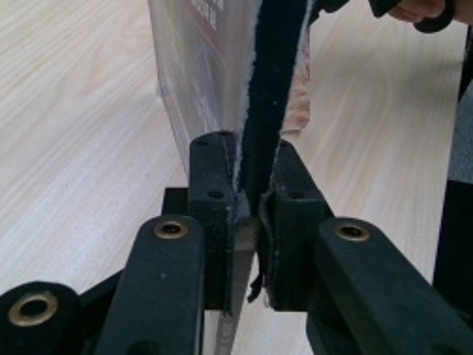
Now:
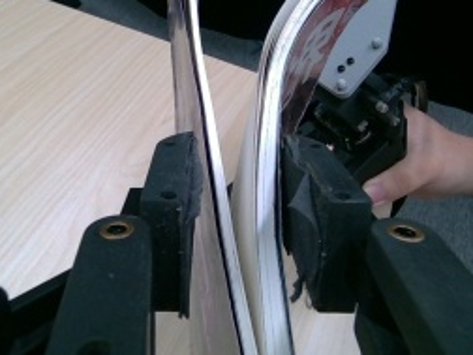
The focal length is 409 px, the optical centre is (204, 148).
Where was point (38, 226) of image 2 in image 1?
[21, 81]
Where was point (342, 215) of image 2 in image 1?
on the gripper
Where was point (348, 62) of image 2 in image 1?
out of view
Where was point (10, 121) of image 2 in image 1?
out of view
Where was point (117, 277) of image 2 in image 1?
on the gripper
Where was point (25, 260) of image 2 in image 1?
[2, 112]
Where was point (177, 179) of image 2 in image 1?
on the gripper
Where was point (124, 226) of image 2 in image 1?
on the gripper
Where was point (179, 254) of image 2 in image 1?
on the gripper
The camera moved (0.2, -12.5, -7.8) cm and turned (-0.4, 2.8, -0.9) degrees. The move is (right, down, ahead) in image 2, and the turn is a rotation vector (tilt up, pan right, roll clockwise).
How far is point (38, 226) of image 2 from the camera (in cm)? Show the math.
Same point in image 1: (21, 81)
Lens distortion: small
Corrected for the turn = (21, 81) rotated by (0.4, -2.8, 0.9) degrees = (-3, 73)
Parallax in y = 73 - 226 = -153 px
Pixels from centre = 73 - 148 = -75 px
Depth = (focal length * move down - pixels from centre * move ahead) / parallax = (409 * (-12.5) - (-75) * (-7.8)) / (-153) = (-5112.5 - 585) / (-153) = -5697.5 / (-153) = 37.2 cm
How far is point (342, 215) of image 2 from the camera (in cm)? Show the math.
Same point in image 1: it moves with the camera, so can't triangulate
Estimated depth ≈ 7.6 cm
